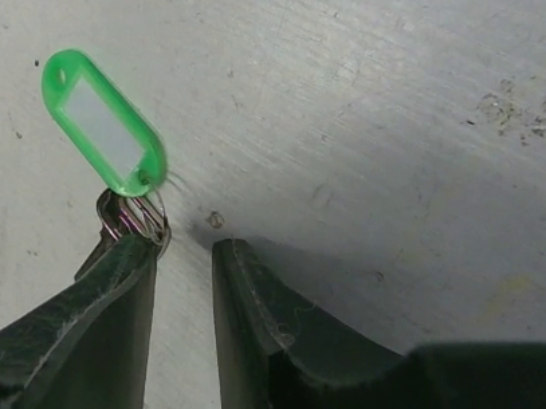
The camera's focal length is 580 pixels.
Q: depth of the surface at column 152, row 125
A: That's 15.1 cm.
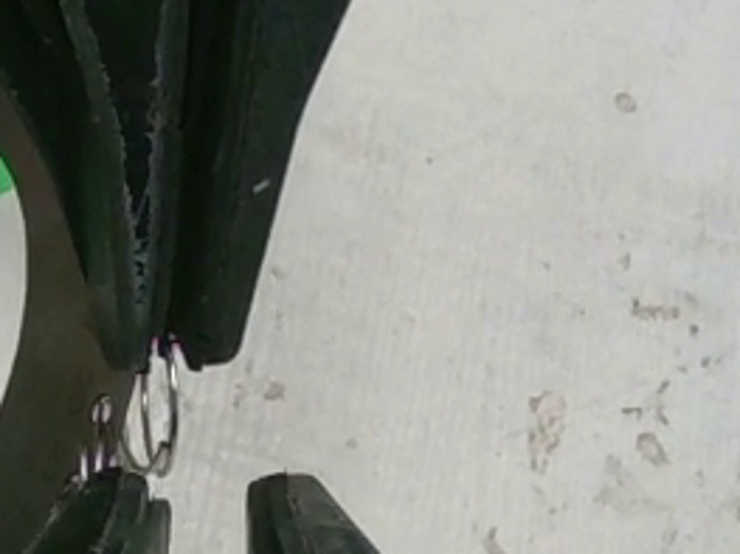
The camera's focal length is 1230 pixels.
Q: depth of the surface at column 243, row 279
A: That's 15.1 cm.
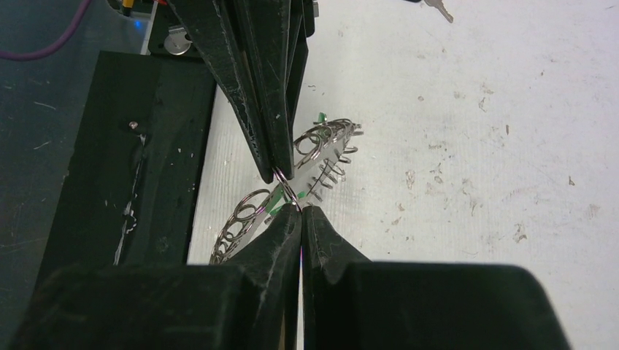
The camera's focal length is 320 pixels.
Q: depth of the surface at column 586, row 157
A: That's 37.2 cm.
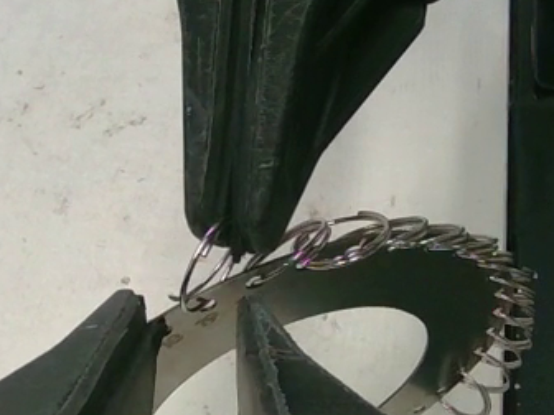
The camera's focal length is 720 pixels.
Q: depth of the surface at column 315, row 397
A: That's 8.9 cm.
